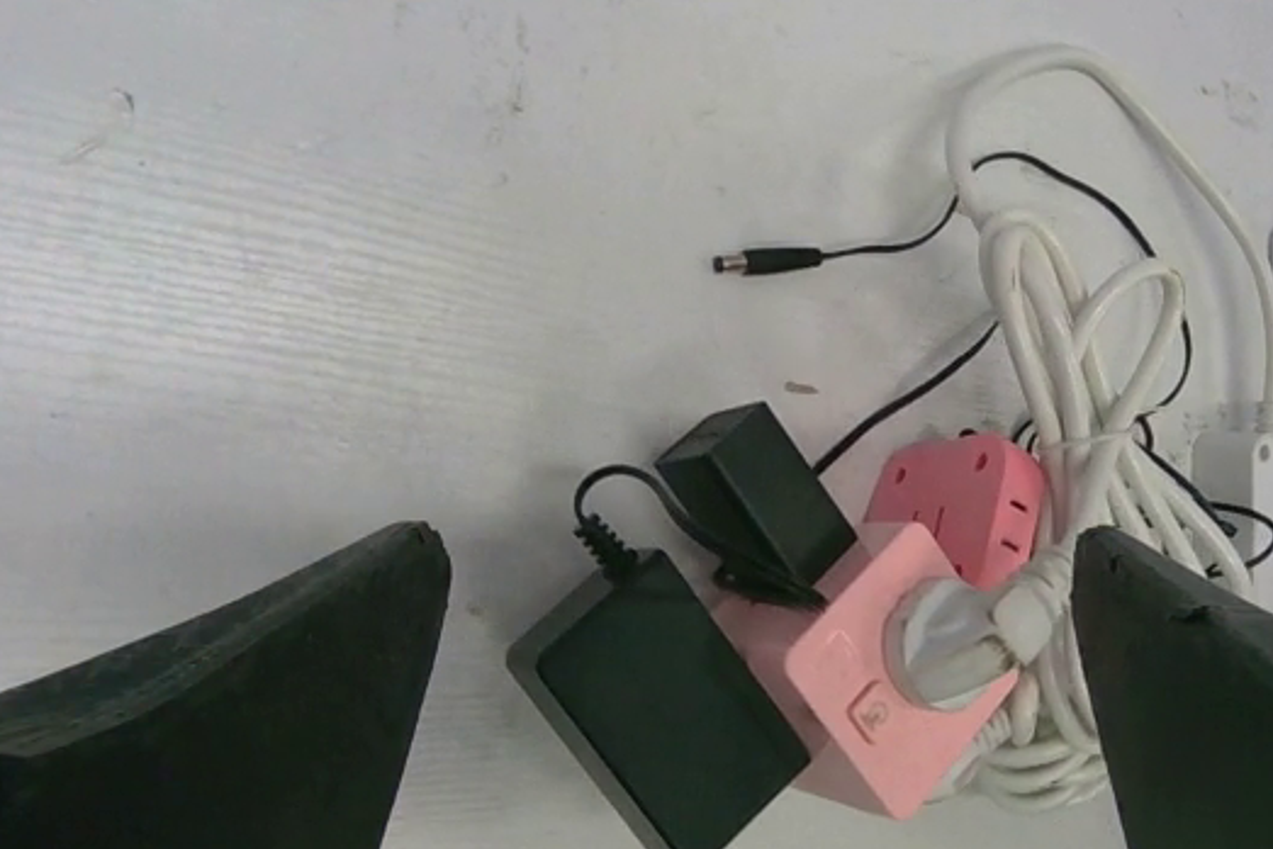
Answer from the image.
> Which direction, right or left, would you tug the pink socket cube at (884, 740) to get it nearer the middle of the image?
Left.
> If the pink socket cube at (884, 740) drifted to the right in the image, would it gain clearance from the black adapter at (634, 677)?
Yes.
